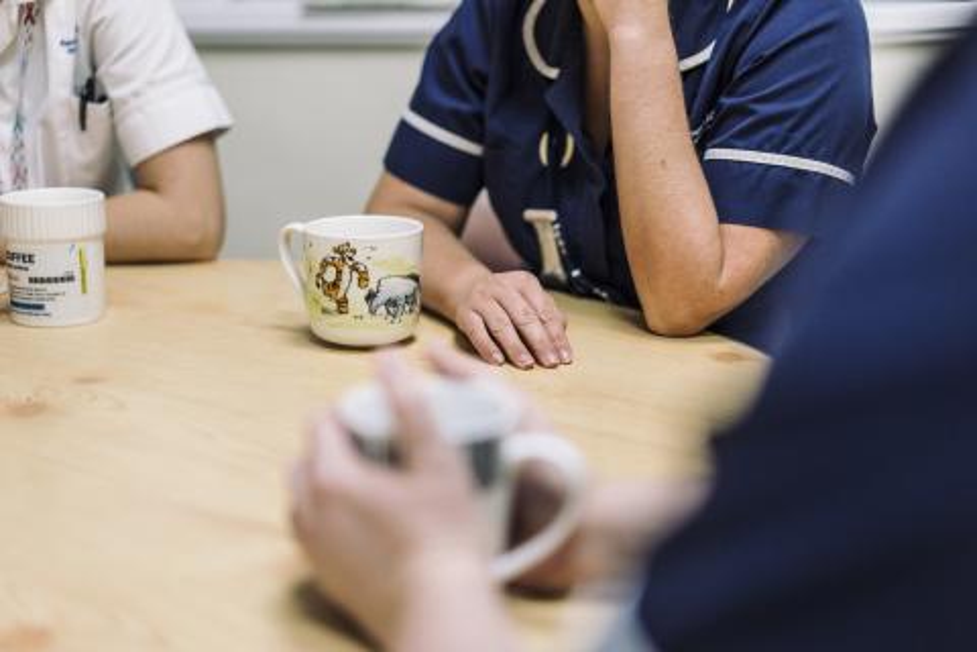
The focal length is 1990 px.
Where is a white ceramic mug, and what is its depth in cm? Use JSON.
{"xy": [485, 459], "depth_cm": 99.0}
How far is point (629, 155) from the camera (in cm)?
152.5
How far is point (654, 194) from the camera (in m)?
1.517
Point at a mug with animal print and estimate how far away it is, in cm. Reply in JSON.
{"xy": [357, 276], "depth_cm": 140.5}
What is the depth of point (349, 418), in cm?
100.1
